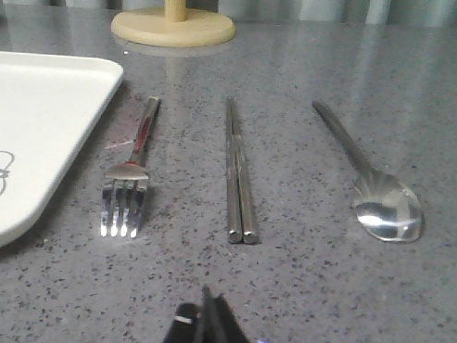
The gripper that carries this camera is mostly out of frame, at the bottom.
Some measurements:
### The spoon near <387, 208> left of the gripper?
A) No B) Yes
A

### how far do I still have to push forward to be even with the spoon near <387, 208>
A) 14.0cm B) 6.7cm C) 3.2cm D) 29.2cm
A

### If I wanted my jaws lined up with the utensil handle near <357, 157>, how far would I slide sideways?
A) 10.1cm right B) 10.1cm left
A

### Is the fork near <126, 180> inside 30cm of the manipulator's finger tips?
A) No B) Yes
B

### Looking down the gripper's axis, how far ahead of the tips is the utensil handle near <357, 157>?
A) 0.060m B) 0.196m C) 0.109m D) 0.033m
B

